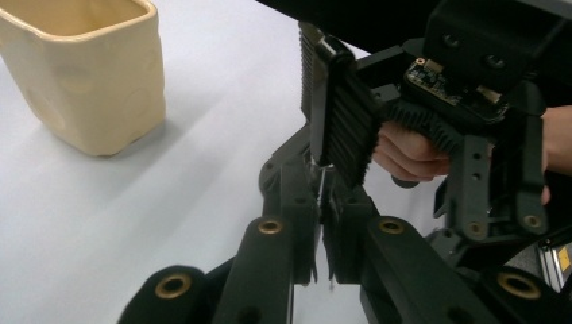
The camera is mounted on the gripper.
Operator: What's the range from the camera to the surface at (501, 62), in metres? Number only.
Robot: 0.125
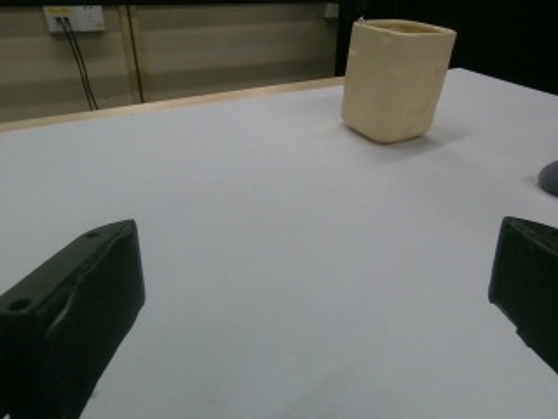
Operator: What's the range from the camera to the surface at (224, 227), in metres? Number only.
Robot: 0.268
